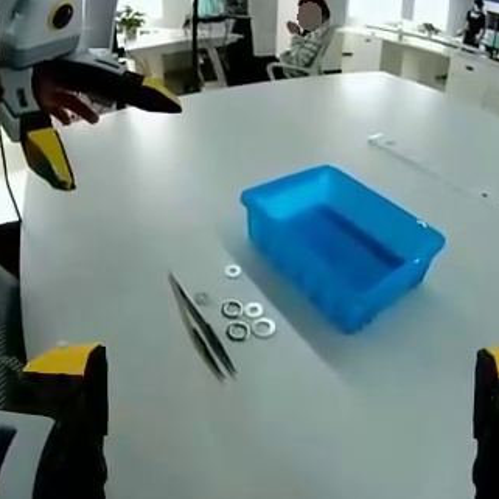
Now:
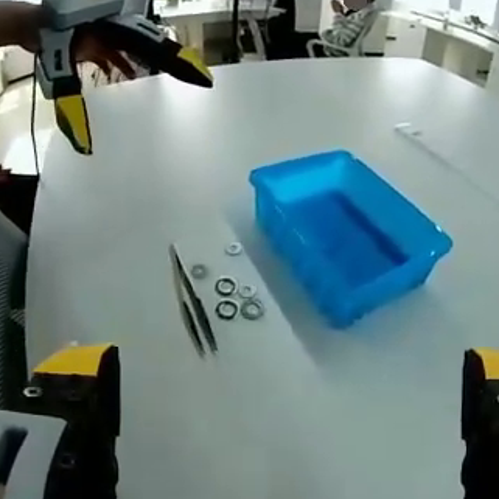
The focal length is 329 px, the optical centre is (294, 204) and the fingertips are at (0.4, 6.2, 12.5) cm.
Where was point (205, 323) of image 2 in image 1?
[218, 347]
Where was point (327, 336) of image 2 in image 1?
[339, 343]
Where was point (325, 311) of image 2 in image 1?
[335, 320]
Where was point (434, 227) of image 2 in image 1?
[426, 228]
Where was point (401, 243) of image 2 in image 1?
[395, 247]
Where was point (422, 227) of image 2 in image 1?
[414, 230]
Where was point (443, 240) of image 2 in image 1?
[436, 238]
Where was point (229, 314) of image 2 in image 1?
[240, 336]
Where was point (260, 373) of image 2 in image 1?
[280, 388]
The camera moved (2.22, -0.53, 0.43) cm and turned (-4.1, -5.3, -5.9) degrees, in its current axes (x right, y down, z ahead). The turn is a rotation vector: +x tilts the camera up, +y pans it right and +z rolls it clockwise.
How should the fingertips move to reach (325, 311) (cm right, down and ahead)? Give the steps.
Same point in image 1: (335, 320)
Lens distortion: small
Without the rotation = (335, 320) rotated by (4.1, 5.3, 5.9) degrees = (354, 301)
Shift in x = 354 - 325 = 29 px
Pixels from centre = 354 - 294 = 60 px
Depth = (focal length × move right - pixels from centre × move ahead) / shift = (329 × 2.22 - 60 × 0.43) / 29 = (730.38 - 25.8) / 29 = 704.58 / 29 = 24.3 cm
Right of the camera ≈ 2.4 cm
Down from the camera ≈ 8.2 cm
Offset = (right, down, depth) - fingertips = (2.4, 8.2, 24.3) - (0.4, 6.2, 12.5) = (2.0, 2.0, 11.8) cm
Would the fingertips close on that exact spot? no
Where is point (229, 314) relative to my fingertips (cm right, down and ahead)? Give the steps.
Same point in image 1: (240, 336)
Lens distortion: small
Without the rotation = (240, 336) rotated by (4.1, 5.3, 5.9) degrees = (260, 304)
Shift in x = 260 - 229 = 31 px
Pixels from centre = 260 - 294 = -34 px
Depth = (focal length × move right - pixels from centre × move ahead) / shift = (329 × 2.22 - (-34) × 0.43) / 31 = (730.38 - (-14.62)) / 31 = 745 / 31 = 24.0 cm
Right of the camera ≈ -5.0 cm
Down from the camera ≈ 8.5 cm
Offset = (right, down, depth) - fingertips = (-5.0, 8.5, 24.0) - (0.4, 6.2, 12.5) = (-5.4, 2.3, 11.5) cm
Would the fingertips close on that exact spot? no
